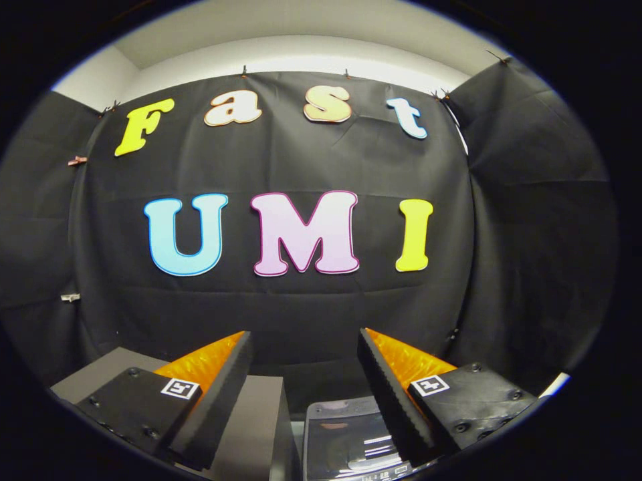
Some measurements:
The camera depth at point (156, 121) is 59.0 cm.
Relative to the camera, point (165, 178) sits at a depth of 61.5 cm.
Between point (464, 289) and point (232, 102), the object deeper in the scene is point (464, 289).
The estimated depth of point (330, 261) from the camera is 69.8 cm.
The direct distance between point (453, 110) and point (156, 121) works out to 144.2 cm.
Between point (232, 102) and point (464, 289), the distance is 134.6 cm.
Point (453, 110) lies at roughly 73.5 cm from the camera.
